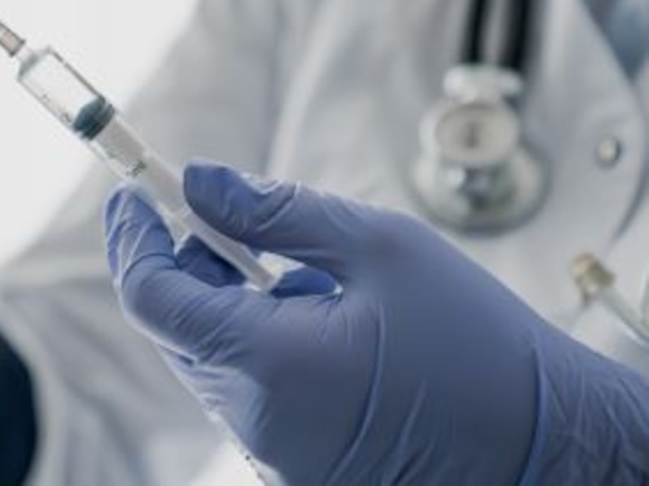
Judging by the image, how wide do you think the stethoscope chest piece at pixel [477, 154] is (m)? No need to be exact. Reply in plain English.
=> Somewhere near 0.04 m.
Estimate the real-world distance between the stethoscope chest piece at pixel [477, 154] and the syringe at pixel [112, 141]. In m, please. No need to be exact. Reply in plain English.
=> Approximately 0.19 m.
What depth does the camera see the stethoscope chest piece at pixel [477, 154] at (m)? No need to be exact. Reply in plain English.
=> Estimated at 1.01 m.
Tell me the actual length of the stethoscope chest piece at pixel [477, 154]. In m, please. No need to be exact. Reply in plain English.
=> around 0.06 m
